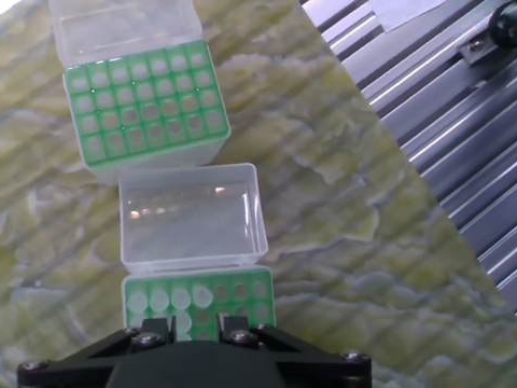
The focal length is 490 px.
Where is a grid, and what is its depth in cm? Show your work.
Location: (143, 96)
Edge pixels: (74, 118), (218, 86)
Size in pixels = sqrt((218 - 74)^2 + (118 - 86)^2) = 148 px
True size ≈ 12.1 cm
Depth = focal length * true size / size in pixels = 490 * 12.1 / 148 = 40.1 cm
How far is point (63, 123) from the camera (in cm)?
52.8
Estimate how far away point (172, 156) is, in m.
0.429
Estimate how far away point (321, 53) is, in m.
0.560
